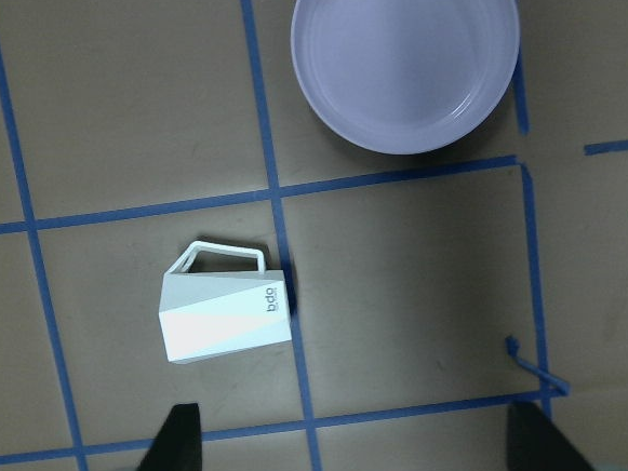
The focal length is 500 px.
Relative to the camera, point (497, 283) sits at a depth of 19.2 in.
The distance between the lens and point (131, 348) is 19.9 in.
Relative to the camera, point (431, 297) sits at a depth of 19.3 in.
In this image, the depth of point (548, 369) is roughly 19.7 in.
